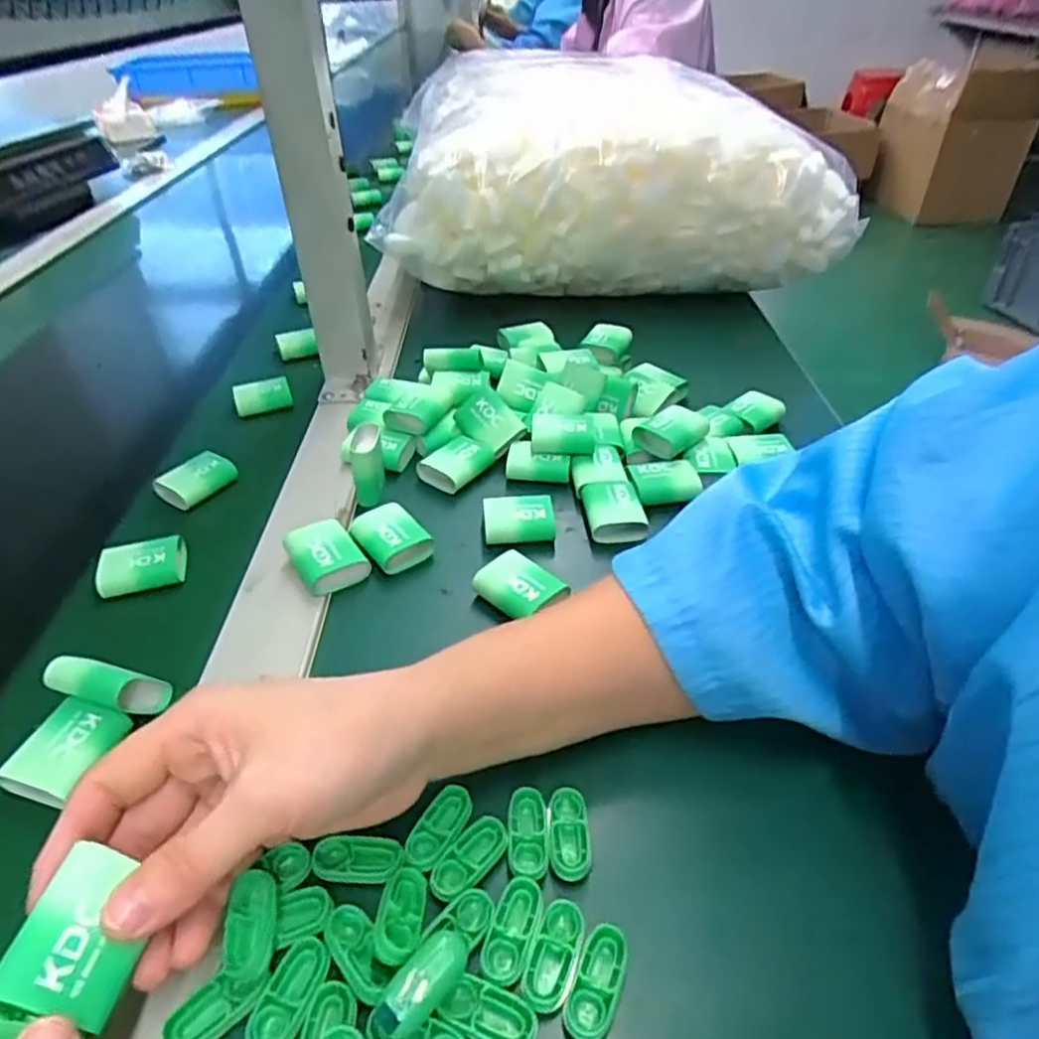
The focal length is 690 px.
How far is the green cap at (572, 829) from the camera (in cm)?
26.7
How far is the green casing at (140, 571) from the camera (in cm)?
39.6
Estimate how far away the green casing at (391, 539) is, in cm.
40.4
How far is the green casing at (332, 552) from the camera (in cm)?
38.9
